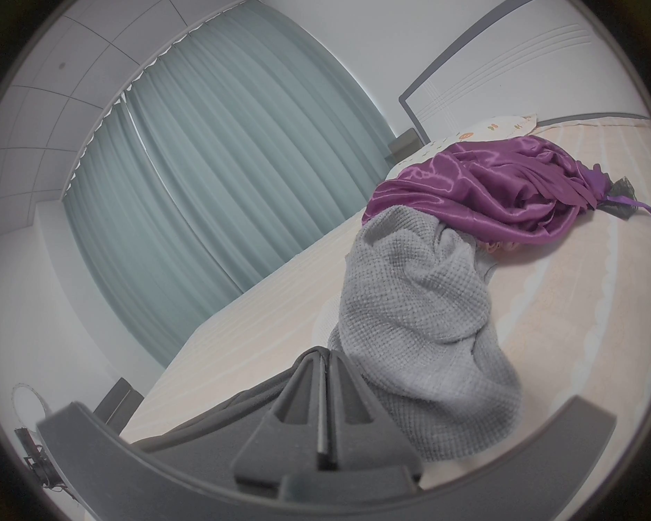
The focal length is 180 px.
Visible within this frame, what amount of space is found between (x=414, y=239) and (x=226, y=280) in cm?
150.7

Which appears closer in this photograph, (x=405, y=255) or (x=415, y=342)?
(x=415, y=342)

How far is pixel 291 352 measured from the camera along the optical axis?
26.1 centimetres

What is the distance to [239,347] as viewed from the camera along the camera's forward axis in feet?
1.278

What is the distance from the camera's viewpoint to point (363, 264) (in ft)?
0.377

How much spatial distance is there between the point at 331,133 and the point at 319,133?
0.096 m

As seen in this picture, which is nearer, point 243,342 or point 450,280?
point 450,280

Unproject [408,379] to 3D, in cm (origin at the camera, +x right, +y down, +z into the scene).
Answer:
(4.4, 6.3, 7.9)

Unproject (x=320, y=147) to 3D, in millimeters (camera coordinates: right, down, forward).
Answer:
(-36, -821, 1188)

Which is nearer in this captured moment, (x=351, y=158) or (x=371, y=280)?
(x=371, y=280)

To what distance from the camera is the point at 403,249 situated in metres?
0.113

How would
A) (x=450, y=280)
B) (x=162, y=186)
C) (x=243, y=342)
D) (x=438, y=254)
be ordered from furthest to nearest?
(x=162, y=186), (x=243, y=342), (x=438, y=254), (x=450, y=280)

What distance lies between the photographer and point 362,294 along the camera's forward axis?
10.6cm

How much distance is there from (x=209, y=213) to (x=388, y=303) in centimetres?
146.4

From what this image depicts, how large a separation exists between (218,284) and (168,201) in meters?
0.809

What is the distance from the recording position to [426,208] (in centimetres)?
14.5

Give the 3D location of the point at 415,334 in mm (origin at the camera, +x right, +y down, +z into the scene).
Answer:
(52, 43, 93)

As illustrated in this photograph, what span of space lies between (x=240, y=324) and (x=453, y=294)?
59.1 centimetres

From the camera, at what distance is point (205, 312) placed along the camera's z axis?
1399 millimetres

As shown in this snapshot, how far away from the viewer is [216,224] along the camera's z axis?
1.212m

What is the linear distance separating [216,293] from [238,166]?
1026mm

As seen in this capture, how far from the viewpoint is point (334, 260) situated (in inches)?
20.13

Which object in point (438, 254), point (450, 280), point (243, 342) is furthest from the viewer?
point (243, 342)
